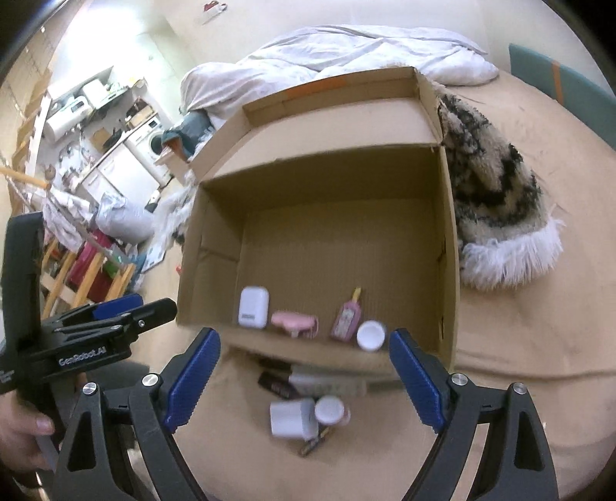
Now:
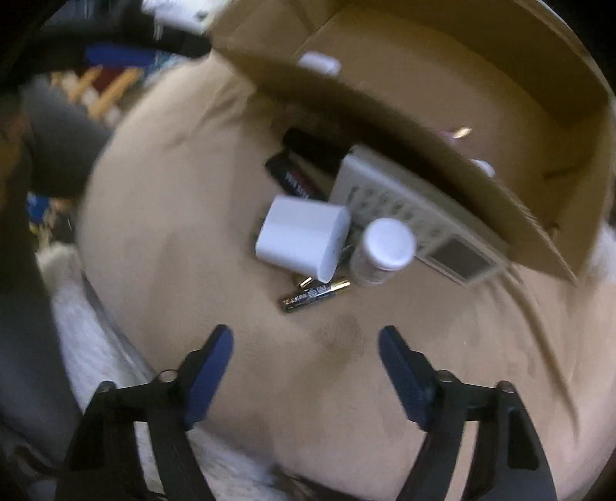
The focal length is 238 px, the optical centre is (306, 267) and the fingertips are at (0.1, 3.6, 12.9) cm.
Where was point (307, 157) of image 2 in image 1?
[278, 369]
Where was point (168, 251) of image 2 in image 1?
[227, 448]
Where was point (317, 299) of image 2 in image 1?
[317, 444]
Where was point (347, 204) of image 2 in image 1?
[308, 392]
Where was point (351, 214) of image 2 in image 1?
[311, 396]
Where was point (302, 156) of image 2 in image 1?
[276, 369]
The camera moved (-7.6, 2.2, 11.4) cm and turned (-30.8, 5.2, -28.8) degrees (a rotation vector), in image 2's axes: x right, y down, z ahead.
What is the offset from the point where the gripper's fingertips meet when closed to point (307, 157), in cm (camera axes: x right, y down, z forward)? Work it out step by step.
Match in image 1: (278, 369)
Lens distortion: too large to triangulate
Estimated depth ≈ 16.1 cm
Right of the camera ≈ 0.1 cm
Down from the camera ≈ -8.1 cm
From the fingertips = (right, down, depth) - fingertips = (0.1, -8.1, 16.1) - (0.1, 3.6, 12.9) = (0.0, -11.7, 3.2) cm
Between the fingers? no
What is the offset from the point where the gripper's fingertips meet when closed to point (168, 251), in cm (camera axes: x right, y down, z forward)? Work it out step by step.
Match in image 1: (227, 448)
Lens distortion: too large to triangulate
Estimated depth ≈ 15.9 cm
Right of the camera ≈ -10.6 cm
Down from the camera ≈ -1.2 cm
From the fingertips = (right, down, depth) - fingertips = (-10.6, -1.2, 15.9) - (0.1, 3.6, 12.9) = (-10.7, -4.8, 3.0) cm
Between the fingers? no
